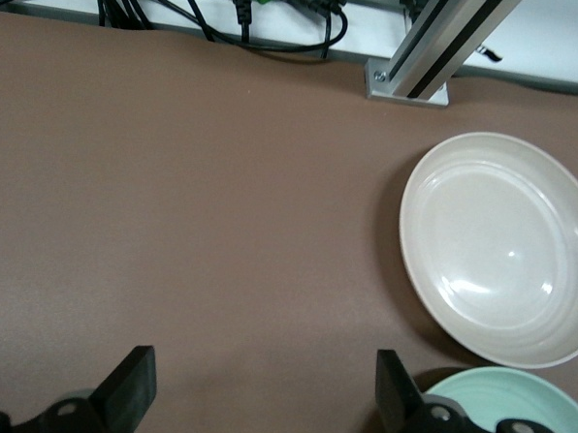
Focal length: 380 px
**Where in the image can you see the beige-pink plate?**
[505, 244]

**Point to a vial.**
not in frame

